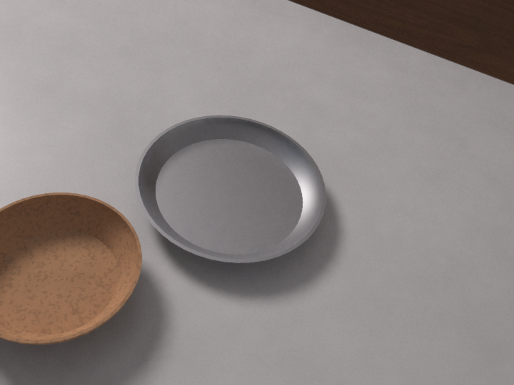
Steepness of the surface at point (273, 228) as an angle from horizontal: 0 deg
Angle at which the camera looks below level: 49 deg
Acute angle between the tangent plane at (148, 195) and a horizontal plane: 41 deg
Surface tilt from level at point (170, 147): 40 deg
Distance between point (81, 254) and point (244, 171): 14 cm
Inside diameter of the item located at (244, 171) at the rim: 13 cm
